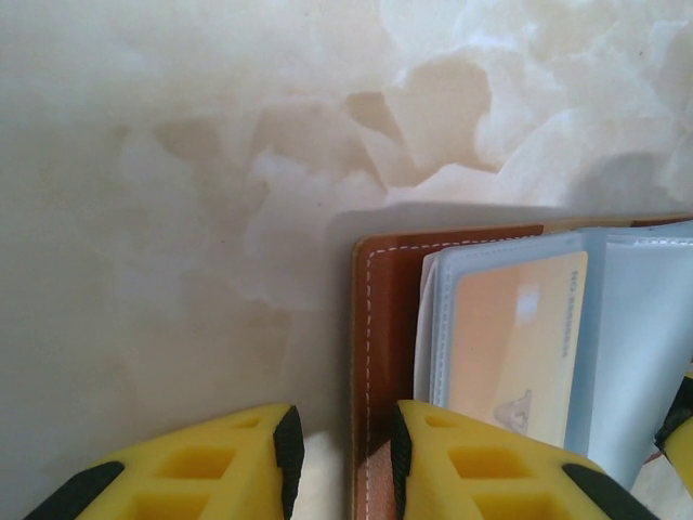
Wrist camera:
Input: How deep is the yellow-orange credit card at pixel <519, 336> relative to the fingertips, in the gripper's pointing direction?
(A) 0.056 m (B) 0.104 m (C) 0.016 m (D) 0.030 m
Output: C
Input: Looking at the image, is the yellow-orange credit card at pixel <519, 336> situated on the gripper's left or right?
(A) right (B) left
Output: A
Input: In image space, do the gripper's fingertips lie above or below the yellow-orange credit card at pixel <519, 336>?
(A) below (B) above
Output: A
